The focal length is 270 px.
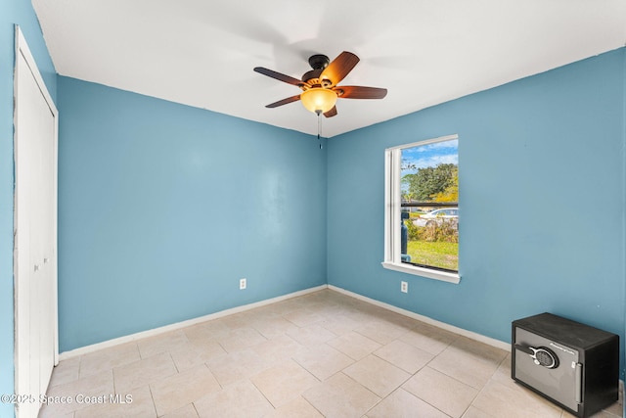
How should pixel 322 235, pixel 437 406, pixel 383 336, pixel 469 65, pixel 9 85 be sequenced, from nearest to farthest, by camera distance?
pixel 9 85, pixel 437 406, pixel 469 65, pixel 383 336, pixel 322 235

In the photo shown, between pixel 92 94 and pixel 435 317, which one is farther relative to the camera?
pixel 435 317

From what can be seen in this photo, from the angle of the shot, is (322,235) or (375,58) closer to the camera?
(375,58)

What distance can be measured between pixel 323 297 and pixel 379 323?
42.3 inches

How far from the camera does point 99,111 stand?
2.46 meters

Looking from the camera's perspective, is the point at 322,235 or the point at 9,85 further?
the point at 322,235

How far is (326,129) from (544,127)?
2.43 meters

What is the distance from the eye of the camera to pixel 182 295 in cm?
292

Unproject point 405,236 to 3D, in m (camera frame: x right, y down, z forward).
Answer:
(1.19, 0.35, 3.45)

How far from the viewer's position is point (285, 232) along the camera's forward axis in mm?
3832

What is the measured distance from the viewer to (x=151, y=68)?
2.20 meters

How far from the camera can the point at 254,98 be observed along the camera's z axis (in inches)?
110

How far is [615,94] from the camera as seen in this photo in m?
1.91

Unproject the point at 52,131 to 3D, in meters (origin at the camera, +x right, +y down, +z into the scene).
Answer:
(-2.05, -0.61, 2.12)

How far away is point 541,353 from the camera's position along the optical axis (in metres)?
1.83

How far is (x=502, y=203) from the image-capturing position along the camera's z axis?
246 cm

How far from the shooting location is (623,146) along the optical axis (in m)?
1.86

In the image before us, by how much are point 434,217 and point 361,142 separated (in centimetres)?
143

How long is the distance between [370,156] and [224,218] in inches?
81.6

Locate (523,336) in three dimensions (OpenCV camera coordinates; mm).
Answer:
(1527, 921, 1947)

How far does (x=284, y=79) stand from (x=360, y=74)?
80cm

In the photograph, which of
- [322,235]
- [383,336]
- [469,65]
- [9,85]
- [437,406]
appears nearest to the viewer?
[9,85]

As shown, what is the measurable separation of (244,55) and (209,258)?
2162 millimetres
